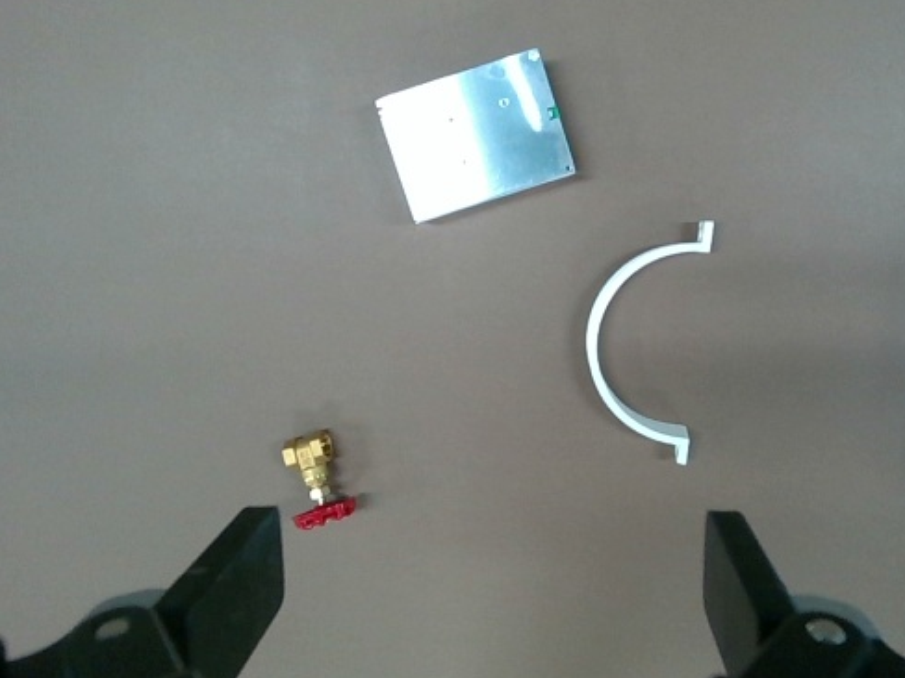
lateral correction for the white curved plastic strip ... right
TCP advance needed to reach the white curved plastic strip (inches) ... 16.5
